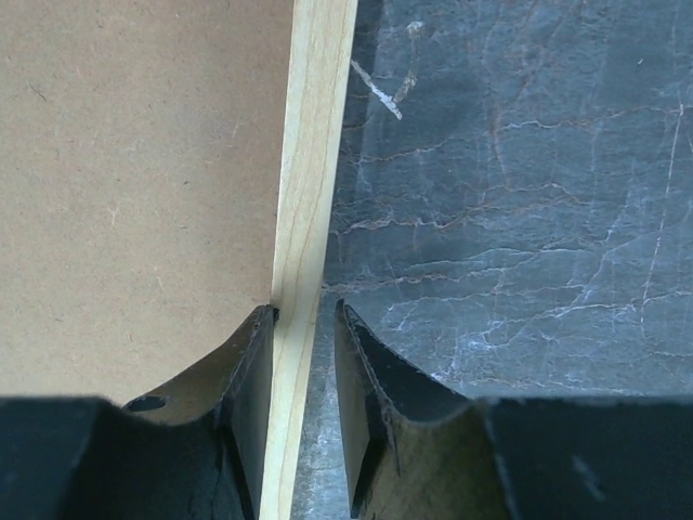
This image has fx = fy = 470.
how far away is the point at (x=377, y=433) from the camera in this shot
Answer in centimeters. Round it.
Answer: 6
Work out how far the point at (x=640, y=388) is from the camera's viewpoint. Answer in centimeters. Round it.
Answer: 18
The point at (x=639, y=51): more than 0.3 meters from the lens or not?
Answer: no
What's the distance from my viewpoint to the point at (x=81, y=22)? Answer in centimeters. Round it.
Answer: 12
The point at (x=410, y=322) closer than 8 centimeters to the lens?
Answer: no
